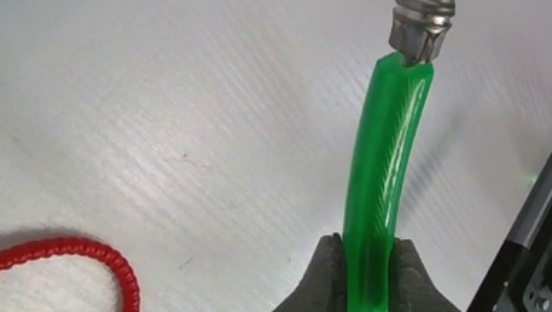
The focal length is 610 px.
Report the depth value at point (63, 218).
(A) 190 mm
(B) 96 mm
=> (A) 190 mm
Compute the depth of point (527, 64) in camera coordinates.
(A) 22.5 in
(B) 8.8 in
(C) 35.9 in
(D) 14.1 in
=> (D) 14.1 in
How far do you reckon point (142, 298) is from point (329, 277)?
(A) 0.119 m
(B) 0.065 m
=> (A) 0.119 m
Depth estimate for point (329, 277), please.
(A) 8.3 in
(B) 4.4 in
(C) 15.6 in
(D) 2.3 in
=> (B) 4.4 in
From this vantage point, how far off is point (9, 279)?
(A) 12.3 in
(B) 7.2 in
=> (B) 7.2 in
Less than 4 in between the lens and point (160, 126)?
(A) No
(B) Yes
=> (A) No
